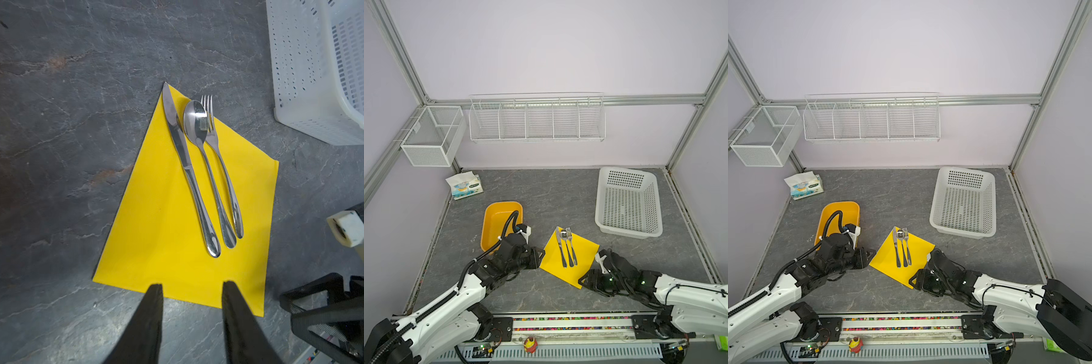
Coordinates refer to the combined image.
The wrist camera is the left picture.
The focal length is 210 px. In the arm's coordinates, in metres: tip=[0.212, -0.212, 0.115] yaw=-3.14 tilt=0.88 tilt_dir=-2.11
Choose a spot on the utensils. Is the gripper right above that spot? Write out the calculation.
Utensils: at (215, 187)
Spot straight below the gripper: (123, 269)
Gap right in the picture ≈ 0.097 m
Gap up in the picture ≈ 0.077 m
Picture right, in the arm's axes = (cos(yaw), sin(yaw)) = (cos(-3.14), sin(-3.14)) = (-1.000, -0.002)
Picture up, in the arm's axes = (-sin(yaw), cos(yaw)) = (0.002, -1.000)
Move = gap right × picture right + gap up × picture up = 0.097 × (-1.000, -0.002) + 0.077 × (0.002, -1.000) = (-0.097, -0.077) m
New position = tip + move = (0.212, -0.212) + (-0.097, -0.077) = (0.115, -0.289) m
Distance to move = √((-0.097)² + (-0.077)²) = 0.124 m
Lined up (within 0.02 m)? 0.124 ≥ 0.02, so no
